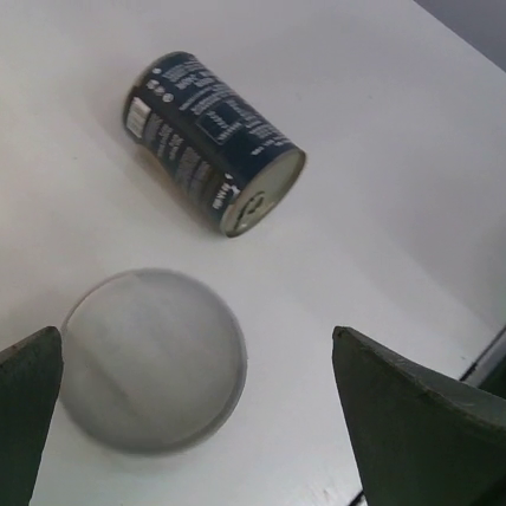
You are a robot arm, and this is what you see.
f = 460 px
[INFO] jaw tips to the dark can forward along the gripper's axis (inches): 6.3
[INFO] the dark can left or right of hand: right
